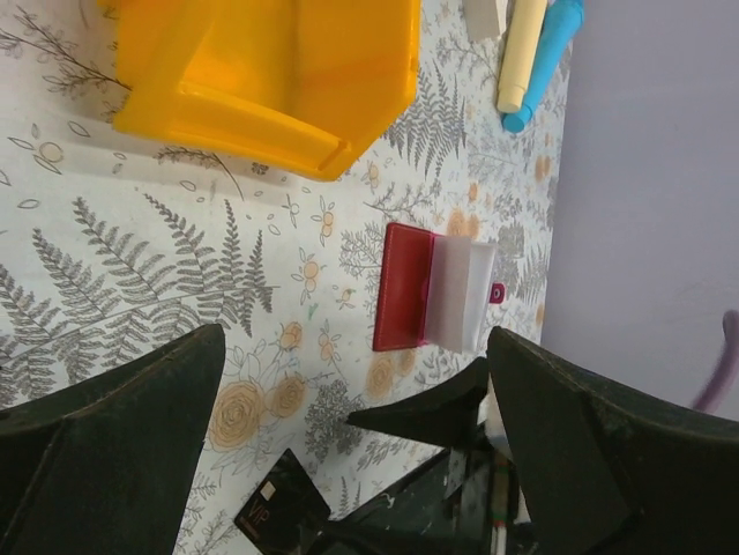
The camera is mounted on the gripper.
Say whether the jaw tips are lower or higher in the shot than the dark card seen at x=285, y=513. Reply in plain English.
The jaw tips are higher in the shot.
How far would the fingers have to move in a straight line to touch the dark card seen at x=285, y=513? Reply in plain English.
209 millimeters from the fingertips.
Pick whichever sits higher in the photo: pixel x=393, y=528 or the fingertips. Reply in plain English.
The fingertips are higher in the photo.
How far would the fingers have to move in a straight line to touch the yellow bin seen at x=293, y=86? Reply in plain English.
173 millimeters from the fingertips.
